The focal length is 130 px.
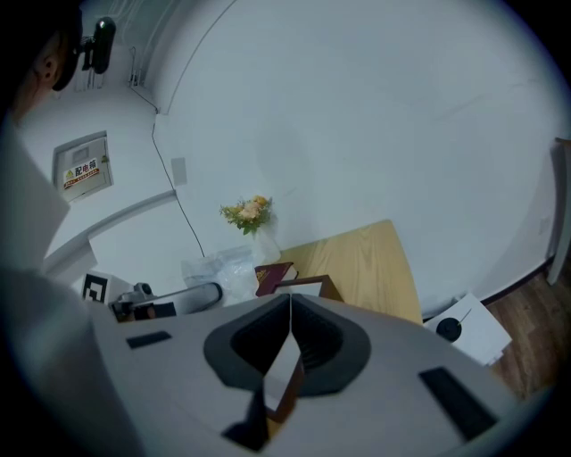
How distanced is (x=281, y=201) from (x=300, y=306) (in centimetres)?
49.2

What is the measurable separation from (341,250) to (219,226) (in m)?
0.776

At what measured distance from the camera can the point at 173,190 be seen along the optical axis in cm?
78.6

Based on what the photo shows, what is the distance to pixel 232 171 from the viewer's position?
1.977ft

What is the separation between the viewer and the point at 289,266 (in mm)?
403

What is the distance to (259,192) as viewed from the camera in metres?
0.581

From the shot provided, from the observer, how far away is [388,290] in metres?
0.199

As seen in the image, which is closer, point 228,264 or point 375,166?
point 228,264

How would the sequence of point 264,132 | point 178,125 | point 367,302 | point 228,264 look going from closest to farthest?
point 228,264 < point 367,302 < point 264,132 < point 178,125

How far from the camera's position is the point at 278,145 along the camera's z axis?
1.478 ft

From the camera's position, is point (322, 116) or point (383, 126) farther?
point (322, 116)

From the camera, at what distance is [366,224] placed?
425mm

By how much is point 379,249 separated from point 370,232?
0.096 m

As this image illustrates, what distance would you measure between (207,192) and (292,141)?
630mm

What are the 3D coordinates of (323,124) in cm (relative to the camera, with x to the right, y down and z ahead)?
(11.1, -31.7, 35.0)

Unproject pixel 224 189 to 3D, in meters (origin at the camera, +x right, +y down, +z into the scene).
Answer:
(-0.341, -0.203, 0.677)

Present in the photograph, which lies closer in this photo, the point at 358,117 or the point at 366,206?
the point at 358,117

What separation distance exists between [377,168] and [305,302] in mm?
421

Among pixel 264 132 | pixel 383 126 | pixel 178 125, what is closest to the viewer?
pixel 383 126

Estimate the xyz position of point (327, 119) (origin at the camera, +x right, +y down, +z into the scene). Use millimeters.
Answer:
(123, -329, 336)

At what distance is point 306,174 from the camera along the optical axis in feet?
1.485

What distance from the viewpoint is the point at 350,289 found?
10.07 inches

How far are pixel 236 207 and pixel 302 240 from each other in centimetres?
31.5
